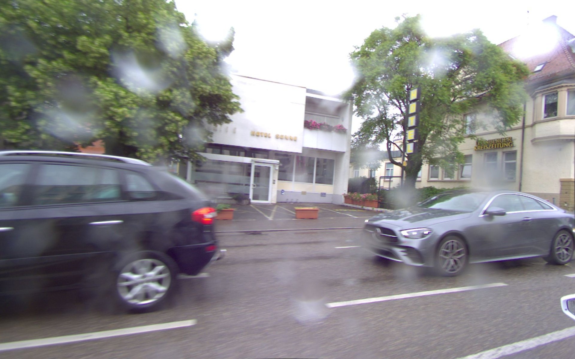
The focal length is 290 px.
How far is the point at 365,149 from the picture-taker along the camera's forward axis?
2540 cm

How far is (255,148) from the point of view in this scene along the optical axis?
65.6 feet

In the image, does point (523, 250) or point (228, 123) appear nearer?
point (523, 250)

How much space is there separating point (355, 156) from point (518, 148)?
11.0m

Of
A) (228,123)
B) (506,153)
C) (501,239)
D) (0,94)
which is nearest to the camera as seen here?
(501,239)

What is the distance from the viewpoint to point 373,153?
84.0ft

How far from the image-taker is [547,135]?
18.2 meters

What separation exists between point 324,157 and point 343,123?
130 inches

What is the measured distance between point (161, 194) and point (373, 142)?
21386 millimetres

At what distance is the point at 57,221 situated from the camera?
3.01 m

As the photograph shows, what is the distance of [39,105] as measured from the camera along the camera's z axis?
9043mm

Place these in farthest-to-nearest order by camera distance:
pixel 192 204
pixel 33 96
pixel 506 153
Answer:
pixel 506 153
pixel 33 96
pixel 192 204

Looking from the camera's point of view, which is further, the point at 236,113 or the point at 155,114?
the point at 236,113

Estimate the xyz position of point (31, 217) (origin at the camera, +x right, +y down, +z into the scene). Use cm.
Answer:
(-257, 34, 293)

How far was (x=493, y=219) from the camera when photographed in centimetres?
523

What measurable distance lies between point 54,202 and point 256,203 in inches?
496

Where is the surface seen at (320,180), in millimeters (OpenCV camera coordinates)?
(2281, -49, 21790)

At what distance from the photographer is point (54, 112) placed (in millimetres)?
9113

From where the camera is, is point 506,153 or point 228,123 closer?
point 228,123

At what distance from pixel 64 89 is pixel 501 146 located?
25524 millimetres

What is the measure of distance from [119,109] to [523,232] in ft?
34.0

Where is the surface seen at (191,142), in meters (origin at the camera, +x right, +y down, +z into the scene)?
(-4.56, -1.76, 13.67)

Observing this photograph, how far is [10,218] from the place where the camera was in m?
2.82
